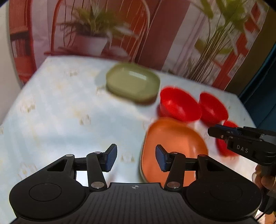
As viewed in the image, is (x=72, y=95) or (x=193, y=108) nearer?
(x=72, y=95)

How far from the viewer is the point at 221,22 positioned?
341mm

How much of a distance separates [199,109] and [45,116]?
0.376 m

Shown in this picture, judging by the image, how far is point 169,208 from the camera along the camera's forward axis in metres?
0.043

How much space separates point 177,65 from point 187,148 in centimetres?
42.1

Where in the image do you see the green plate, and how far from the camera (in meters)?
(131, 84), 0.371 meters

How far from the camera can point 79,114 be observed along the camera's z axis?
26.6 cm

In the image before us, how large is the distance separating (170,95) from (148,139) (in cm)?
15.2

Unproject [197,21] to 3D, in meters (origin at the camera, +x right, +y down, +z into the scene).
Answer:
(0.244, -0.377, 0.368)

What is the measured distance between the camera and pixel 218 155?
0.290 meters

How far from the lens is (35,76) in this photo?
0.306 metres

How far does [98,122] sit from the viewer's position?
0.877ft

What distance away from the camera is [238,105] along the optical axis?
52.1 centimetres

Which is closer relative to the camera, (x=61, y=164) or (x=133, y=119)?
(x=61, y=164)

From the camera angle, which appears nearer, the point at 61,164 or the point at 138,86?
the point at 61,164

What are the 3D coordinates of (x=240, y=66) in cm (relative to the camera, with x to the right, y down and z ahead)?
(56.5, -27.1, 48.6)

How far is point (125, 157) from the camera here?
0.235 metres

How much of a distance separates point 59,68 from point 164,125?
372 millimetres
